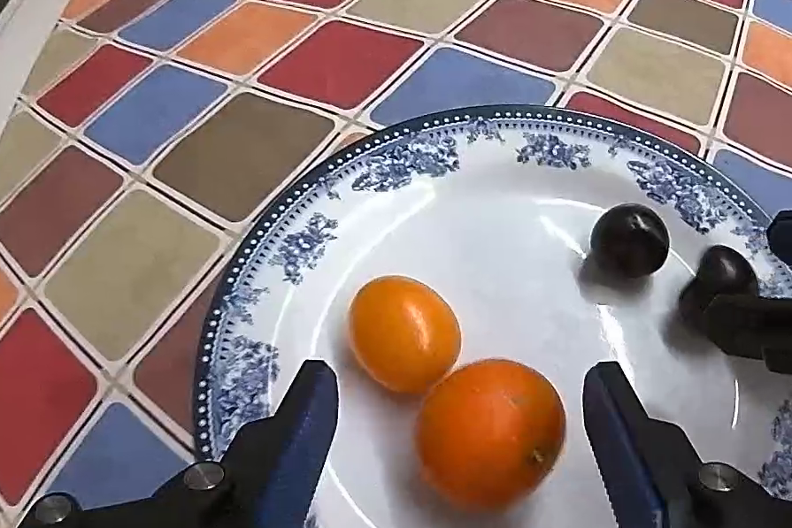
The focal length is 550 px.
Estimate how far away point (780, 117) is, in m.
0.25
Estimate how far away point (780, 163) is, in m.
0.23
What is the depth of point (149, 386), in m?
0.17
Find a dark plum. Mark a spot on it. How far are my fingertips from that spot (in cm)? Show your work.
Where the fingertips would meet: at (459, 377), depth ≈ 13.1 cm
Dark plum: at (631, 234), depth ≈ 17.8 cm
Forward = object depth - fingertip depth = 17.8 - 13.1 = 4.7 cm
Right of the fingertips ≈ 5.8 cm
Down from the fingertips ≈ -3.5 cm
Total distance = √(forward² + right² + down²) = √(4.7² + 5.8² + (-3.5)²) = 8.2 cm
